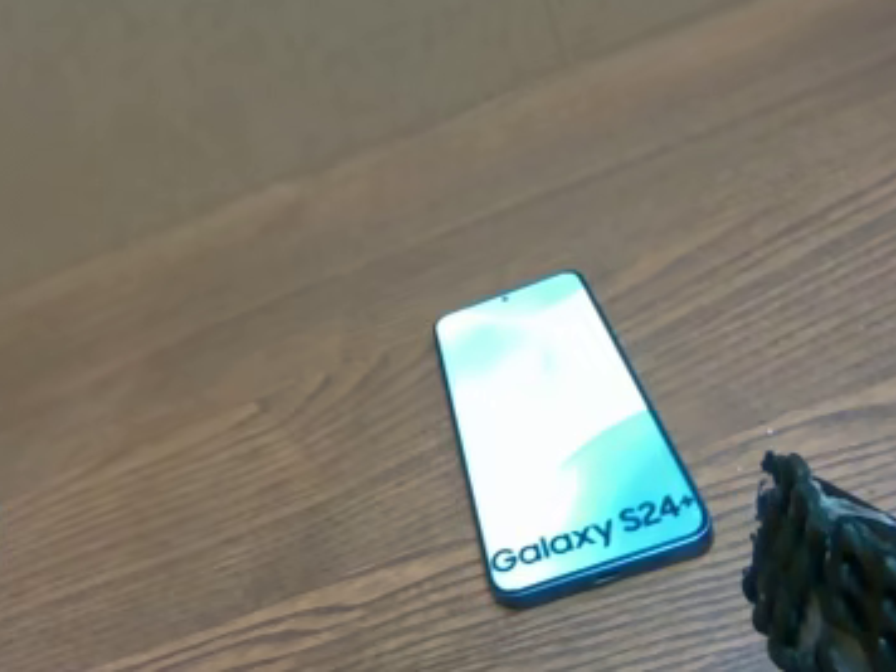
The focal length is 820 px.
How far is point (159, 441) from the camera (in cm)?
41.6
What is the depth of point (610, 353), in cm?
33.8
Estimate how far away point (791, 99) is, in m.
0.47
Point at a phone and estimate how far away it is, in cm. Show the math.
Position in the image: (585, 497)
Edge pixels: (463, 463), (649, 408)
Apparent span = sqrt((649 - 463)^2 + (463 - 408)^2) = 194 px
Physical span ≈ 7.3 cm
Distance = focal length * physical span / apparent span = 820 * 7.3 / 194 = 30.9 cm
